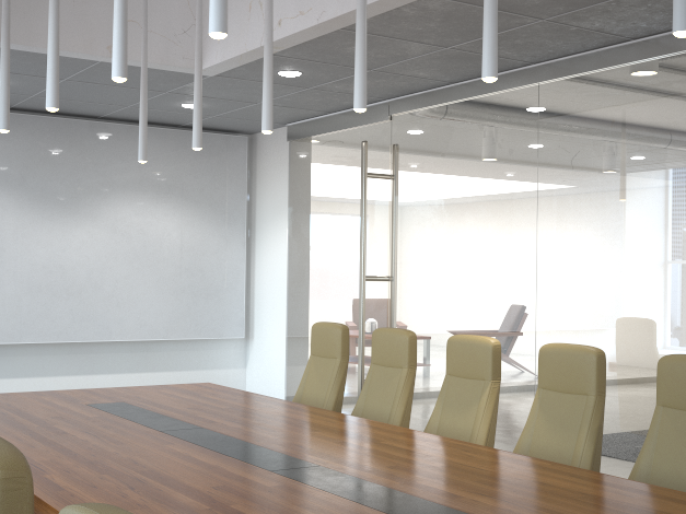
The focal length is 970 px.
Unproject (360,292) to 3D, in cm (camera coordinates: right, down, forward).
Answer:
(17, 35, 965)

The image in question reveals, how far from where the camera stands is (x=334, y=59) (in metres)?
7.86

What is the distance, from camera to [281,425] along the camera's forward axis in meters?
5.51

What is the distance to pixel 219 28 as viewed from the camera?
353 centimetres

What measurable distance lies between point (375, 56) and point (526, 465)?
4.16m

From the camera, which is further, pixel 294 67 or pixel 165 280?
pixel 165 280

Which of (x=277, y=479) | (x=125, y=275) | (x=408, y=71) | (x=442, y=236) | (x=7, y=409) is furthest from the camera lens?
(x=125, y=275)

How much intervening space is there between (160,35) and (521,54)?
295 cm

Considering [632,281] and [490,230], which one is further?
[490,230]

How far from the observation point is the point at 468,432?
5.76 meters

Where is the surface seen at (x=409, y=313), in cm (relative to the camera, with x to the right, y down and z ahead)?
(64, 54, 930)

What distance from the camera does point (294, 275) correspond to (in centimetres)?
1109

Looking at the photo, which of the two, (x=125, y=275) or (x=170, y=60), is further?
(x=125, y=275)

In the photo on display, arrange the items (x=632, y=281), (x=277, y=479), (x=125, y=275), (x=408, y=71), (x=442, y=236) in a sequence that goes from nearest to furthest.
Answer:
(x=277, y=479) < (x=632, y=281) < (x=408, y=71) < (x=442, y=236) < (x=125, y=275)

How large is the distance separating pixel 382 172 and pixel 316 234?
1345mm

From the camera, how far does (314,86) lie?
8984mm

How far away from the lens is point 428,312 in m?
9.06

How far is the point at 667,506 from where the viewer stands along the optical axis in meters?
3.72

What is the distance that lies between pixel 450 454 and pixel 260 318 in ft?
23.7

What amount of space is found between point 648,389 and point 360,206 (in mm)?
3669

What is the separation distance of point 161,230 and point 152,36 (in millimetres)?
3607

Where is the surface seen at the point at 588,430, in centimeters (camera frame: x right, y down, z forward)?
(127, 90, 505)

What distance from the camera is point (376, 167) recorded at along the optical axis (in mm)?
9797
